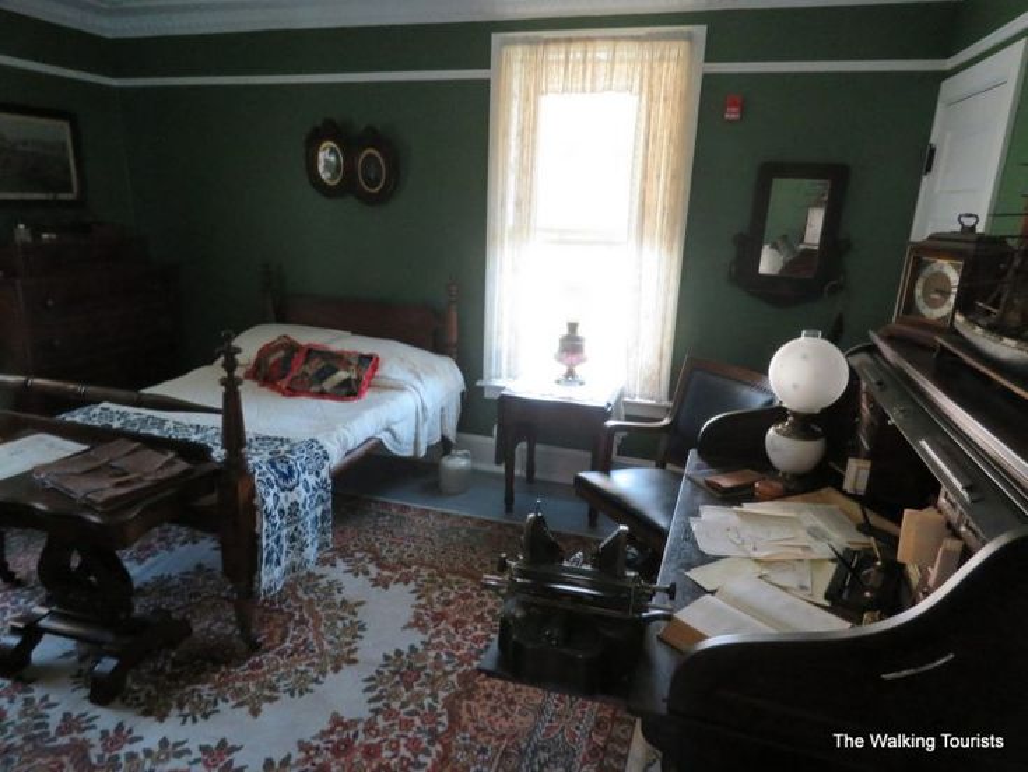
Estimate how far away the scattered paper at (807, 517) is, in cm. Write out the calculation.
Edges: (745, 504), (866, 545)
True span: about 33.0 cm
Apparent span = sqrt((866 - 745)^2 + (545 - 504)^2) = 128 px
Focal length: about 620 px
Depth = focal length * true span / apparent span = 620 * 33.0 / 128 = 159.8 cm
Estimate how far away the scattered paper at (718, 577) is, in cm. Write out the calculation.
Edges: (693, 583), (756, 562)
True span: about 14.4 cm
Apparent span = sqrt((756 - 693)^2 + (583 - 562)^2) = 66 px
Depth = focal length * true span / apparent span = 620 * 14.4 / 66 = 135.3 cm
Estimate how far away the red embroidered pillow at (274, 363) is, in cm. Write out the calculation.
Edges: (289, 335), (259, 385)
True span: about 31.4 cm
Apparent span = sqrt((289 - 259)^2 + (385 - 335)^2) = 58 px
Depth = focal length * true span / apparent span = 620 * 31.4 / 58 = 335.7 cm
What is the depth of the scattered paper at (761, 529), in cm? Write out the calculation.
Edges: (690, 527), (825, 541)
True span: about 33.2 cm
Apparent span = sqrt((825 - 690)^2 + (541 - 527)^2) = 136 px
Depth = focal length * true span / apparent span = 620 * 33.2 / 136 = 151.4 cm
